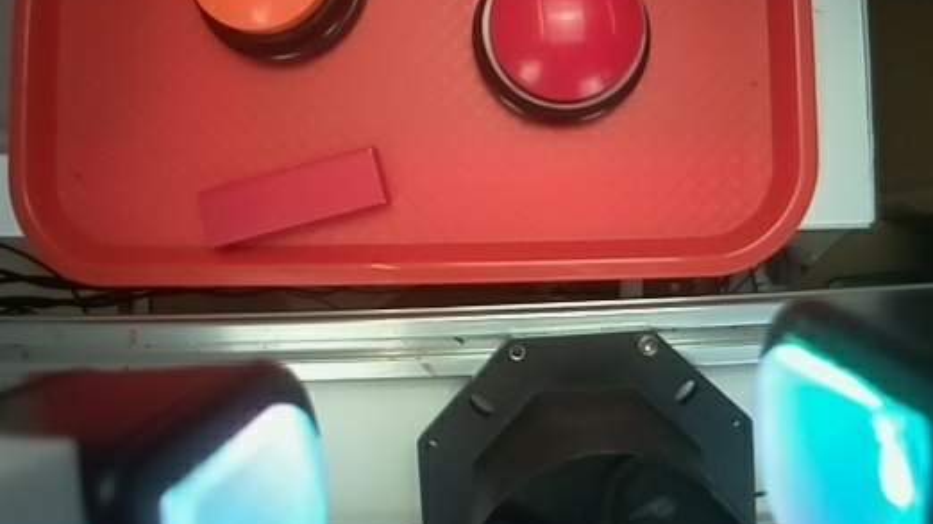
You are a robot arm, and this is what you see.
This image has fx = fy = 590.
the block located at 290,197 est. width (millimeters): 27
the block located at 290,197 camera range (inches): 11.0
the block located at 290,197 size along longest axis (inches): 3.6
